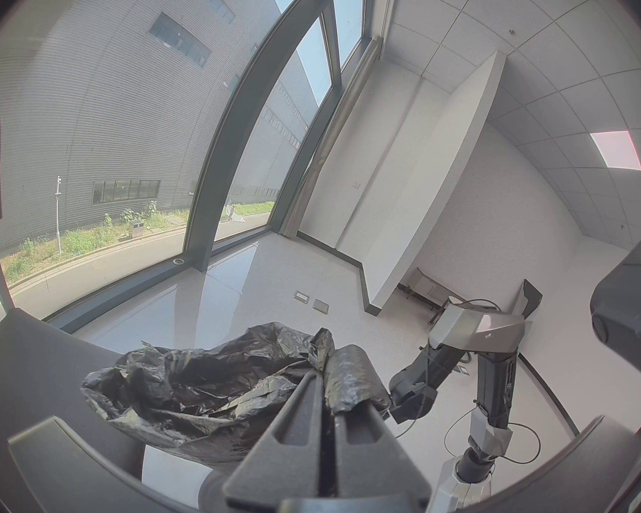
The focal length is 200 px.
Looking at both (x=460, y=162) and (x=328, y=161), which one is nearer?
(x=460, y=162)

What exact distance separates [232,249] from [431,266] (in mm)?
2583

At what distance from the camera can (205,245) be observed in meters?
1.132

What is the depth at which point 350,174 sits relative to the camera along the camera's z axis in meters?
2.576

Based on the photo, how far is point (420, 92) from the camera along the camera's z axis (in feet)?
6.985

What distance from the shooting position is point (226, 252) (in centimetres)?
157.3

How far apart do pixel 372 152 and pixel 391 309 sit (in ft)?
6.661

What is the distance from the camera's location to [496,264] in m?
2.447

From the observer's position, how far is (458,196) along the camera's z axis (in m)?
2.365

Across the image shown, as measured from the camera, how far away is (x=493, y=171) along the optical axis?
2166 mm

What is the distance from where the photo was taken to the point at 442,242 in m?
2.547

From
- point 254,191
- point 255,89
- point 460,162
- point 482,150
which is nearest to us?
point 255,89

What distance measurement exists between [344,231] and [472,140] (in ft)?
6.242

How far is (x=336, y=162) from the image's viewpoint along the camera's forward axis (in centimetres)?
254.1

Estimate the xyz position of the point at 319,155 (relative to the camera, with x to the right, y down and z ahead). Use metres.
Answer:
(-0.013, -1.250, 2.311)

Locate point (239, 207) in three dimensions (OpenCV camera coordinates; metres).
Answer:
(-0.706, -0.431, 1.650)

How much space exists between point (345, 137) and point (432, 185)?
1.452 metres

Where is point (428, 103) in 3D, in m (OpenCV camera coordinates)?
(1.502, -2.151, 2.144)

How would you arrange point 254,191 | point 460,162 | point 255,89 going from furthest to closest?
point 254,191, point 460,162, point 255,89

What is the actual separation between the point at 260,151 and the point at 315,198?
1.303 meters

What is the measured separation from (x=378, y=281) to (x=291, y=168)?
1702 millimetres

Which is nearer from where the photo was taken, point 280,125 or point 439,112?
point 280,125
